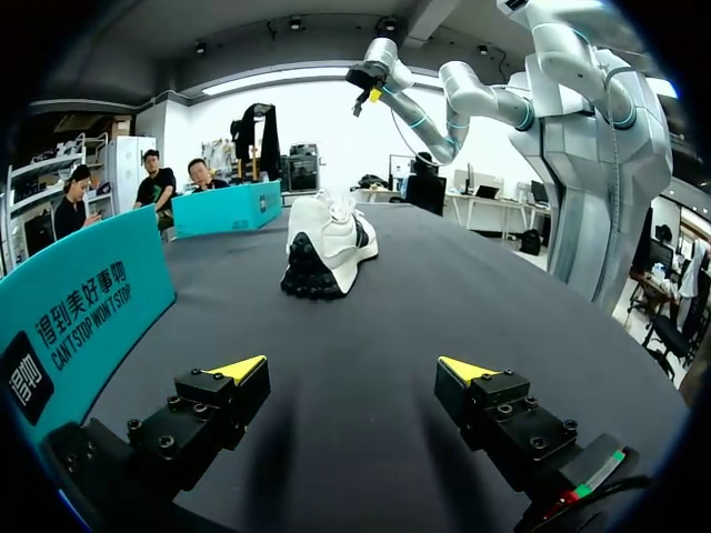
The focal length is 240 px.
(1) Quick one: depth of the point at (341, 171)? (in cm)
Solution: Somewhere near 321.3 cm.
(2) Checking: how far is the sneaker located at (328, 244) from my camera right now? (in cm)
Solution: The sneaker located at (328, 244) sits about 27.2 cm away.
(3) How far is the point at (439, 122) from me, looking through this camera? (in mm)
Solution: The camera is 2967 mm from the point at (439, 122).
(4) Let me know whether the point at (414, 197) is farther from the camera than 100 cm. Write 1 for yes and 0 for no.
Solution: 1
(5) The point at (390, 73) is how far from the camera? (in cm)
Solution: Looks like 56.6 cm.
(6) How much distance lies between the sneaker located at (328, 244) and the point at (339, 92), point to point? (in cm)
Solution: approx 361.8 cm
